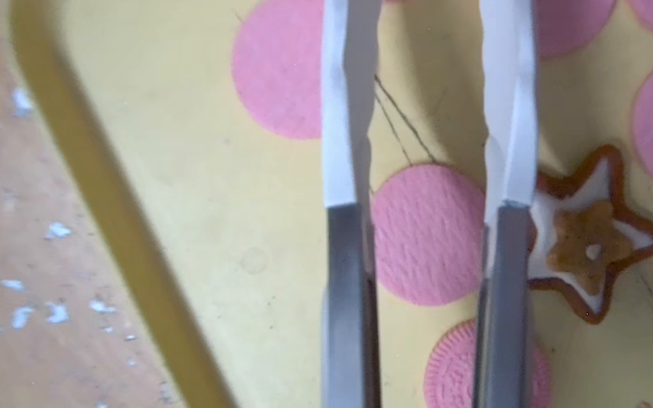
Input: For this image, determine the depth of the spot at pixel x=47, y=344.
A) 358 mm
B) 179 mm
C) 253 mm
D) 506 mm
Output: B) 179 mm
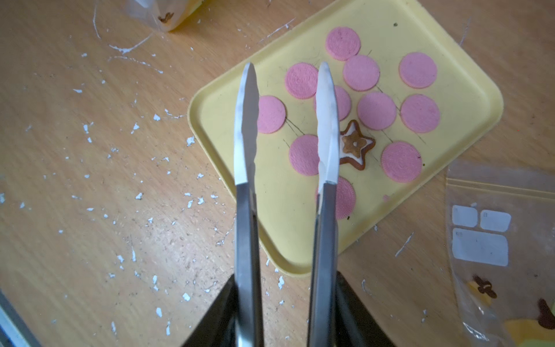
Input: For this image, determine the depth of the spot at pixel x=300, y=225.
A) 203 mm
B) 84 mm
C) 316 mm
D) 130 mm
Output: A) 203 mm
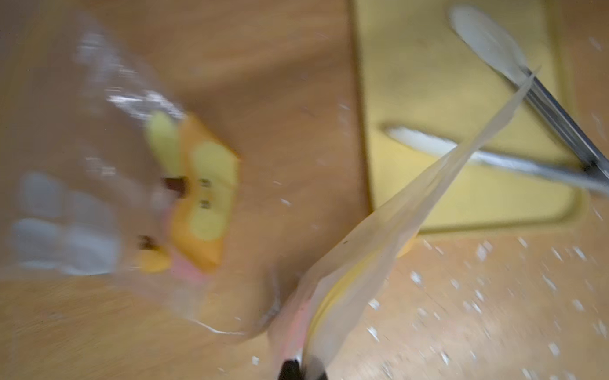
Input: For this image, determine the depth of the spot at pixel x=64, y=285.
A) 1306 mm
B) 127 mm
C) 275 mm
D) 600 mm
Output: C) 275 mm
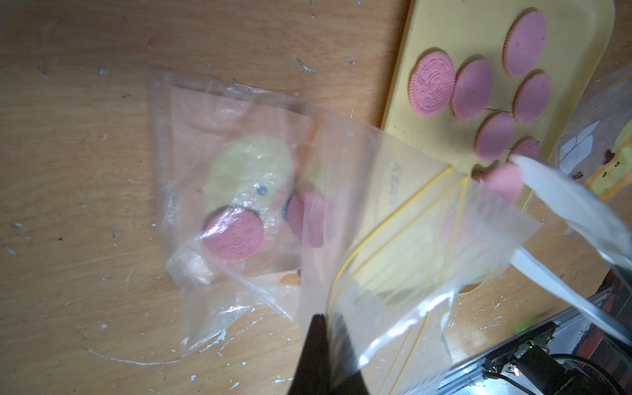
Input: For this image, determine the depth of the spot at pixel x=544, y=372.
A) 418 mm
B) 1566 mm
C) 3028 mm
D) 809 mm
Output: A) 418 mm
